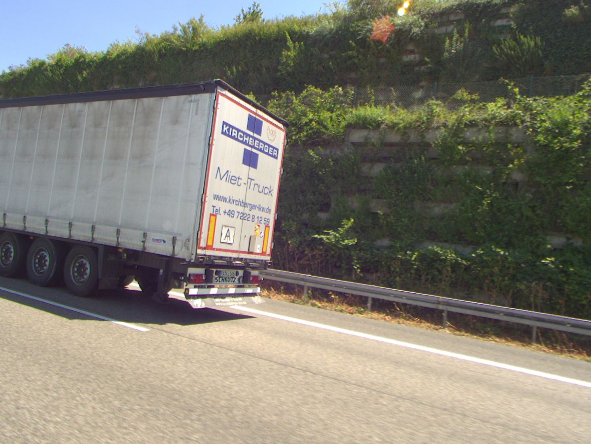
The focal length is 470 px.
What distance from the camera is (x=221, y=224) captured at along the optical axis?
24.8 feet

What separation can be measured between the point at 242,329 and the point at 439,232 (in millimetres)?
9294

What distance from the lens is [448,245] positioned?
50.0ft

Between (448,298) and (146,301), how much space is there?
914 cm

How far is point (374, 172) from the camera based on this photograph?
17024 mm

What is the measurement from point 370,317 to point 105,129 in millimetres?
7721

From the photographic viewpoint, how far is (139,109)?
875 cm

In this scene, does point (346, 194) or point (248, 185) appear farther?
point (346, 194)

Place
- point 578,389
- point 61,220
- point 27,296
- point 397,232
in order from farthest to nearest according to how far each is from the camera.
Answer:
1. point 397,232
2. point 61,220
3. point 27,296
4. point 578,389

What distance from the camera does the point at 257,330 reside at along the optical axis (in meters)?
8.20

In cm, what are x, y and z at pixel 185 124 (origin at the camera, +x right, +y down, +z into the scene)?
(-192, -162, 812)

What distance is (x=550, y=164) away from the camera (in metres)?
14.5

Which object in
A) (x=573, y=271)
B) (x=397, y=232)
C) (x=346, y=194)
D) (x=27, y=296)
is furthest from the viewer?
(x=346, y=194)

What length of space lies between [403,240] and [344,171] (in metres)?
3.39

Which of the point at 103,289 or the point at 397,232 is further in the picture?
the point at 397,232

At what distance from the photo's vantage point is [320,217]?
683 inches

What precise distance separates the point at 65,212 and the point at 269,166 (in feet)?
14.8

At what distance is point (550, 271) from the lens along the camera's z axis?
43.6 feet

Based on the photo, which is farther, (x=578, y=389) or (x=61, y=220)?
(x=61, y=220)

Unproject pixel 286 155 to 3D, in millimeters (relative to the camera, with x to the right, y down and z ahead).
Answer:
(-168, -1150, 8547)

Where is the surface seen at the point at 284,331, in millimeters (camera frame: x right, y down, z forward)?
(-215, 1978, 8714)

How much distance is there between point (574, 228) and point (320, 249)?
7.40 metres

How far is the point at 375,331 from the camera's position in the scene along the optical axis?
10235 mm
